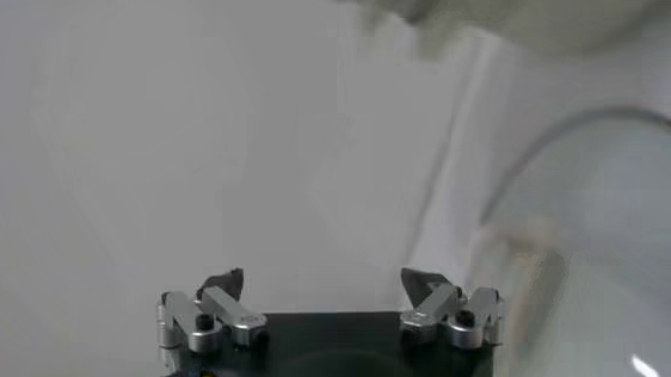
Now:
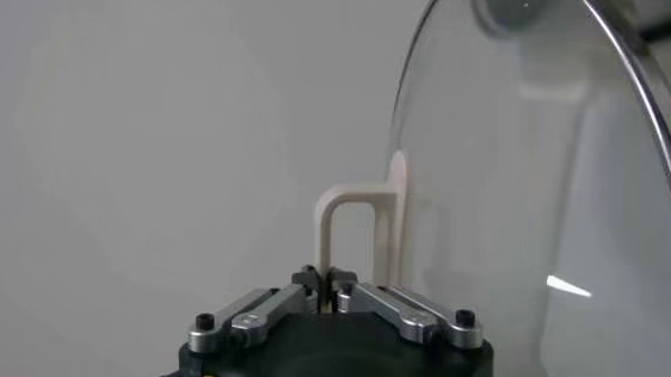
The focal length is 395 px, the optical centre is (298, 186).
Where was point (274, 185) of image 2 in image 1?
[201, 126]
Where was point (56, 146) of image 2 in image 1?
[20, 52]
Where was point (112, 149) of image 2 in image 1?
[70, 66]
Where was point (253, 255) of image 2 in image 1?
[172, 184]
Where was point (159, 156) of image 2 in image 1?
[109, 81]
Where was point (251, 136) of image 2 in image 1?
[190, 80]
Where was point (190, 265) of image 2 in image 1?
[116, 182]
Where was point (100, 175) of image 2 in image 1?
[54, 87]
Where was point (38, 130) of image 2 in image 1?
[7, 35]
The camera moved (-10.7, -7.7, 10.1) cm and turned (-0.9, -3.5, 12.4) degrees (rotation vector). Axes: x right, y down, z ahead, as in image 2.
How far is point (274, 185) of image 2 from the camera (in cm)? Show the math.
In image 1: (201, 126)
Lens distortion: small
With the camera's turn undone = (201, 126) rotated by (0.9, 3.5, -12.4) degrees = (215, 140)
Parallax in x = 215 − 274 = -59 px
Pixels from centre = 215 − 298 = -83 px
Depth = (focal length × move right − pixels from centre × move ahead) / parallax = (395 × (-10.7) − (-83) × 10.1) / (-59) = (-4226.5 − (-838.3)) / (-59) = -3388.2 / (-59) = 57.4 cm
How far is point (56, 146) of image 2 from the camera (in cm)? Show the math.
In image 1: (20, 52)
Lens distortion: small
With the camera's turn undone = (20, 52) rotated by (0.9, 3.5, -12.4) degrees = (32, 109)
Parallax in y = 109 − 146 = -37 px
Pixels from centre = 109 − 186 = -77 px
Depth = (focal length × move down − pixels from centre × move ahead) / parallax = (395 × (-7.7) − (-77) × 10.1) / (-37) = (-3041.5 − (-777.7)) / (-37) = -2263.8 / (-37) = 61.2 cm
